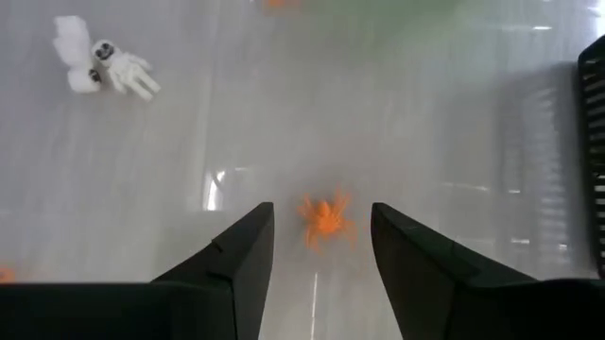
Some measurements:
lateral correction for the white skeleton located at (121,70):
Left
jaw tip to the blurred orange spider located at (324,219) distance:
5 centimetres
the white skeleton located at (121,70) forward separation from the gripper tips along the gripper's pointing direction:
6 centimetres
